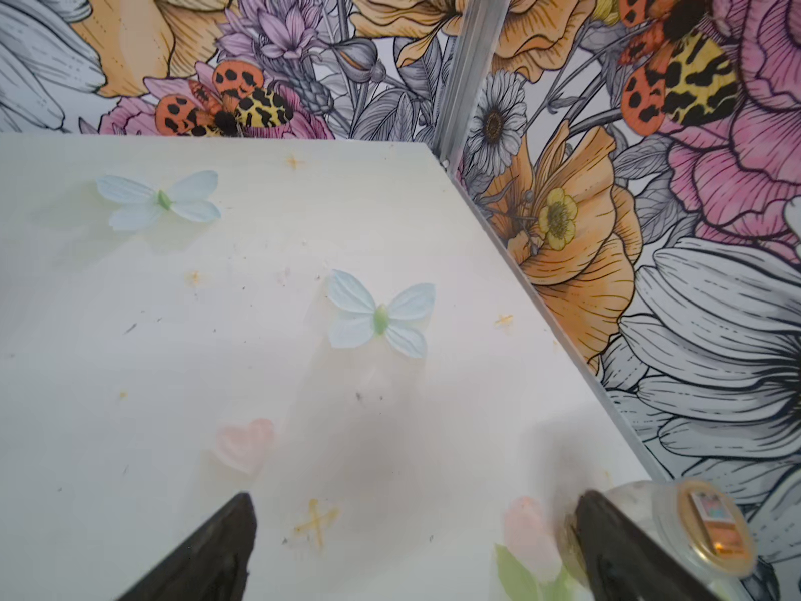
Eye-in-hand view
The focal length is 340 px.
Prompt: Am I, at my fingertips, closer than 30 centimeters to the small jar at (x=708, y=530)? Write 1 for yes and 0 for no.
Response: 1

